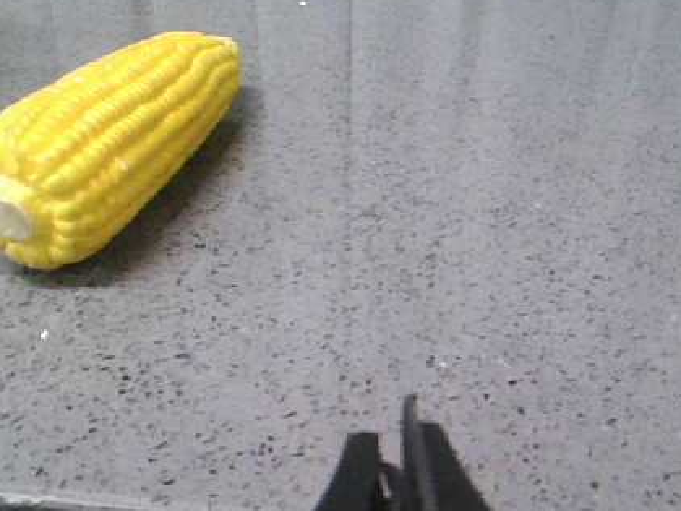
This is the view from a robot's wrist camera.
3D dist pixel <453, 229> to pixel <104, 482>	0.16 meters
sensor-to-pixel <556, 229> distance	0.30 meters
pixel <482, 437> camera range	0.20 meters
lens-to-pixel <64, 364> distance	0.23 meters
pixel <621, 479> camera range	0.19 meters
